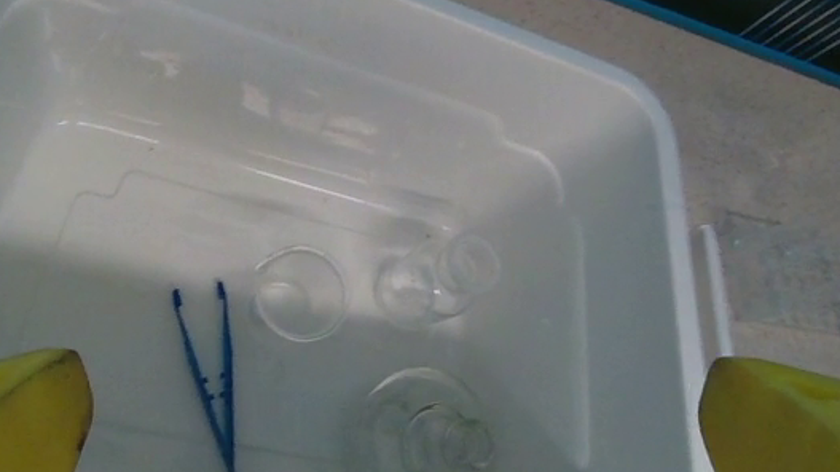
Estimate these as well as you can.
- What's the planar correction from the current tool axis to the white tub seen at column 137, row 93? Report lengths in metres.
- Left 0.14 m / down 0.05 m
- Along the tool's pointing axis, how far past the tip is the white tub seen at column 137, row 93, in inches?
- 10 in
